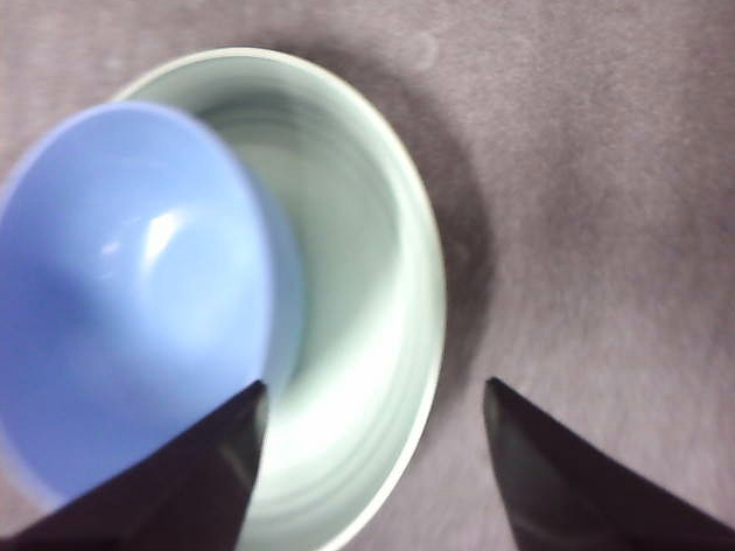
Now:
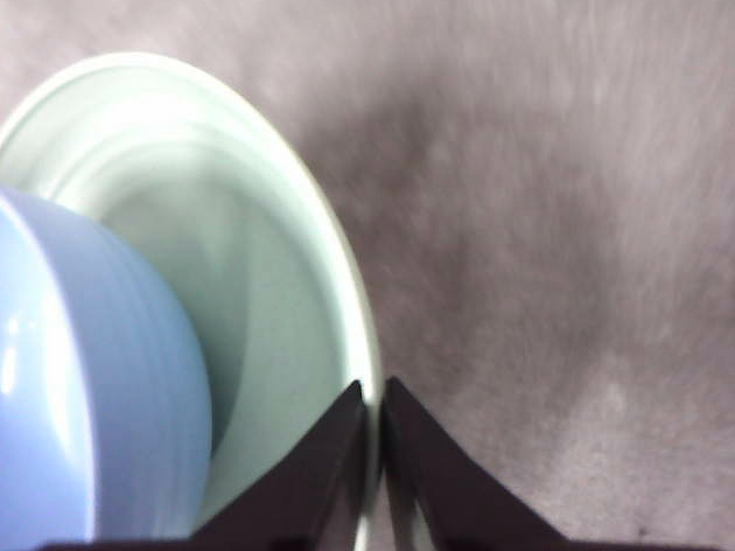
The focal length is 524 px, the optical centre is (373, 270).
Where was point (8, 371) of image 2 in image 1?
out of view
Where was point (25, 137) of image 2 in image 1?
out of view
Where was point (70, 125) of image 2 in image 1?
out of view
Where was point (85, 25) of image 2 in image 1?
out of view
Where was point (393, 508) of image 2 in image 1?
on the gripper
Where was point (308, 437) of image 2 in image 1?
on the gripper
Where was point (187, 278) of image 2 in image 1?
out of view
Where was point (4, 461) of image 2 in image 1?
out of view
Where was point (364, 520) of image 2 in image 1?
moved
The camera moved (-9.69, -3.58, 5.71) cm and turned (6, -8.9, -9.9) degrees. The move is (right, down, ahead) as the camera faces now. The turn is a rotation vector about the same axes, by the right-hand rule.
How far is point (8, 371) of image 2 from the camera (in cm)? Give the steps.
Same point in image 1: out of view, so can't triangulate
Estimated depth: about 18.2 cm
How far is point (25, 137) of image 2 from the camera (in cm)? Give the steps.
Same point in image 1: out of view, so can't triangulate
Estimated depth: about 18.1 cm
